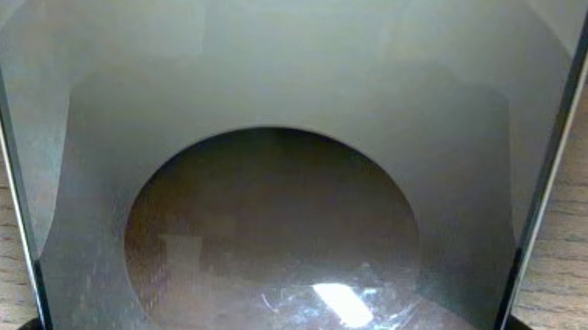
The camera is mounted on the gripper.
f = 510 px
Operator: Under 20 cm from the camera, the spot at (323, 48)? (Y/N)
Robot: Y
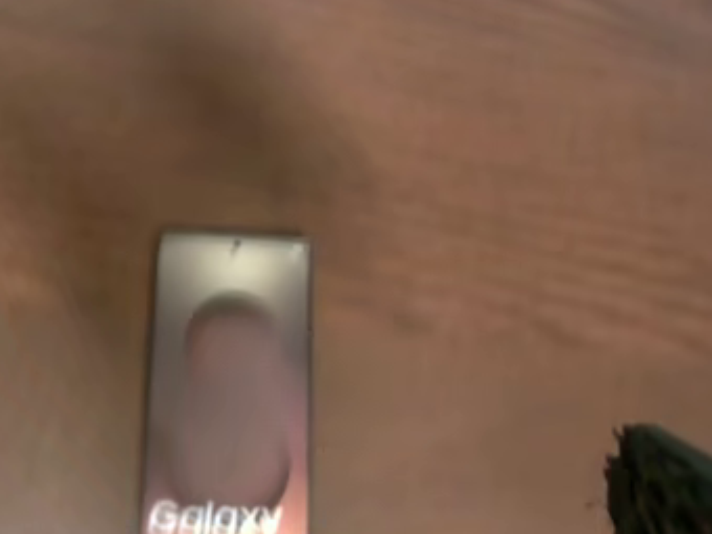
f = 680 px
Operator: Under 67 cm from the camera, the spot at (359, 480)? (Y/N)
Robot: Y
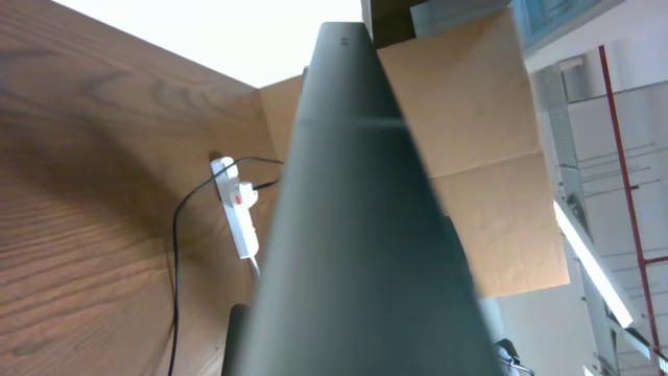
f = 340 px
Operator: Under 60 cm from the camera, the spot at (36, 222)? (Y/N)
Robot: Y
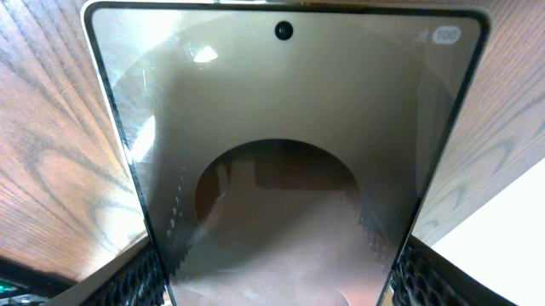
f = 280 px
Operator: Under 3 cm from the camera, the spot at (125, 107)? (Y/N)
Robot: N
